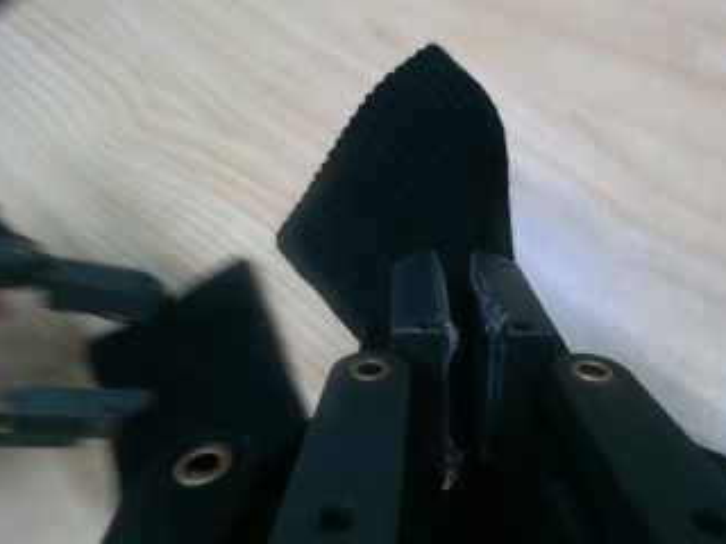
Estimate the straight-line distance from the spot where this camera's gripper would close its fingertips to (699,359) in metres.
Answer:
0.100

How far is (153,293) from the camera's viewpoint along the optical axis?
0.205 meters

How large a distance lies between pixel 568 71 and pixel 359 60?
4.05 inches

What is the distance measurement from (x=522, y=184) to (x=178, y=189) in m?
0.162

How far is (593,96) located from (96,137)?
0.256m

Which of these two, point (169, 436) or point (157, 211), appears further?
point (157, 211)

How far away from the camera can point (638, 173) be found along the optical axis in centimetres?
18.3

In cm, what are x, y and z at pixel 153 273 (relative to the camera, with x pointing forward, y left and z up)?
(22.6, 9.2, 0.0)

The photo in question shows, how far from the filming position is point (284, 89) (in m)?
0.257

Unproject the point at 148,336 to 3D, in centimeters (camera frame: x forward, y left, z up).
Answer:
(20.7, 8.6, -2.6)

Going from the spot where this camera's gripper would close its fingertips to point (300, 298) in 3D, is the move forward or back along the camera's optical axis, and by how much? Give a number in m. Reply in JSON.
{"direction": "forward", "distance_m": 0.088}

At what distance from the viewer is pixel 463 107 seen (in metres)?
0.107

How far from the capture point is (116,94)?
0.963ft

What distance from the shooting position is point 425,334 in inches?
2.93

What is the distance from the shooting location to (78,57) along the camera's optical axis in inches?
12.65

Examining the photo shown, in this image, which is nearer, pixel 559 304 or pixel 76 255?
pixel 559 304

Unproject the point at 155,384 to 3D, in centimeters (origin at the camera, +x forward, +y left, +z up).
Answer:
(19.6, 7.9, -4.3)

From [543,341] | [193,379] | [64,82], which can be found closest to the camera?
[543,341]

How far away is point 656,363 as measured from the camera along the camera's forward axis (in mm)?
152

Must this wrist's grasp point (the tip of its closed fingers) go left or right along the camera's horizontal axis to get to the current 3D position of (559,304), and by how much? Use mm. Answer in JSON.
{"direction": "right", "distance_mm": 51}

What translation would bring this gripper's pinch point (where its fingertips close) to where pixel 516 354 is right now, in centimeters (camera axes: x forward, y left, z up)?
(-3.9, -0.5, -0.6)

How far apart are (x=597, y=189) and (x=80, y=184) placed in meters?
0.251

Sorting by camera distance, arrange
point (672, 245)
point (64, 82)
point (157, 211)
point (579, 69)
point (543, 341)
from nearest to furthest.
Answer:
1. point (543, 341)
2. point (672, 245)
3. point (579, 69)
4. point (157, 211)
5. point (64, 82)

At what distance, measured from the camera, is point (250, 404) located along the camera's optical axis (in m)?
0.181

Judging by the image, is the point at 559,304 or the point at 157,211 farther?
the point at 157,211

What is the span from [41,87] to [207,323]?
22.1 cm

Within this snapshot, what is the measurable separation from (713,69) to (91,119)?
0.314m
